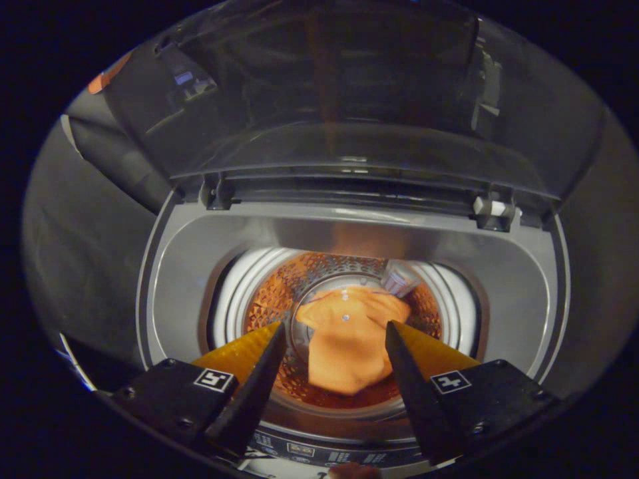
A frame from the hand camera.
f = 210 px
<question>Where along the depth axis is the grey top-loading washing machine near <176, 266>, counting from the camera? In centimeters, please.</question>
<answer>18.3 cm</answer>
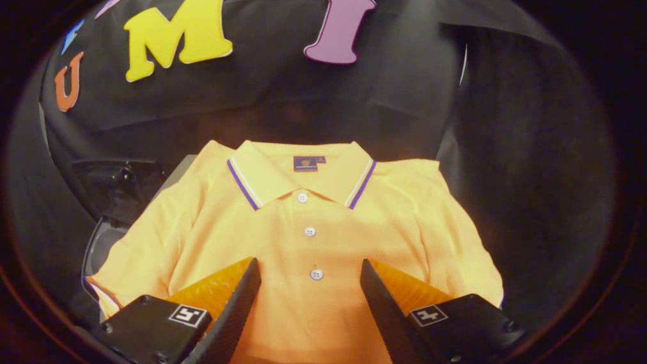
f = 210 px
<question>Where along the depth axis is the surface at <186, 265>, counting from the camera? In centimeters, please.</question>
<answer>12.3 cm</answer>
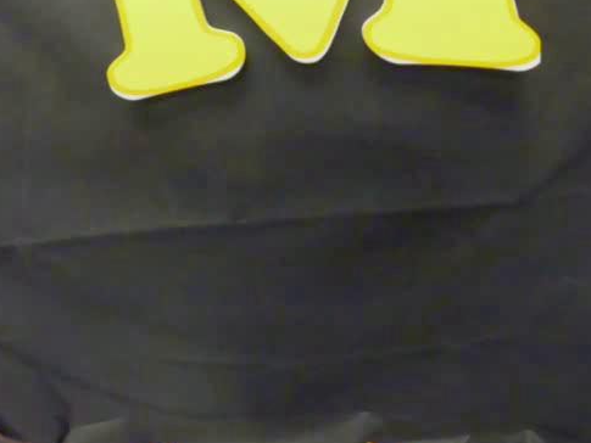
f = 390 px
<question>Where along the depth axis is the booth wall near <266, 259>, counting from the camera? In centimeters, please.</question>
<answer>44.8 cm</answer>
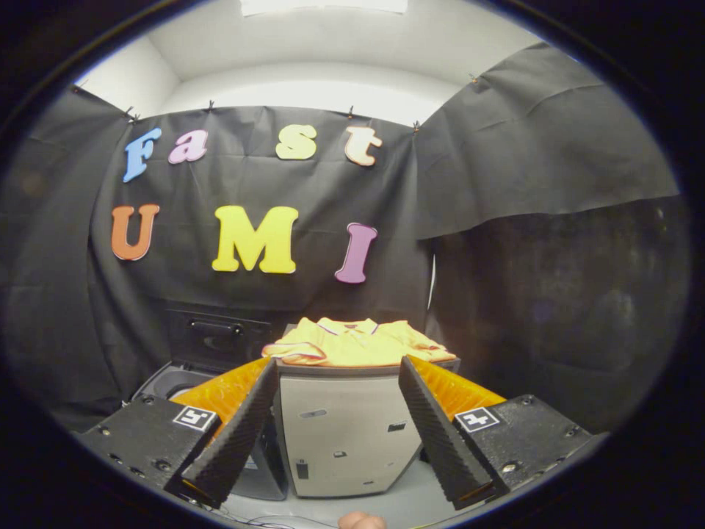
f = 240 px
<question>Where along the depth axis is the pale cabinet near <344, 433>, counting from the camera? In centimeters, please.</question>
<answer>40.1 cm</answer>
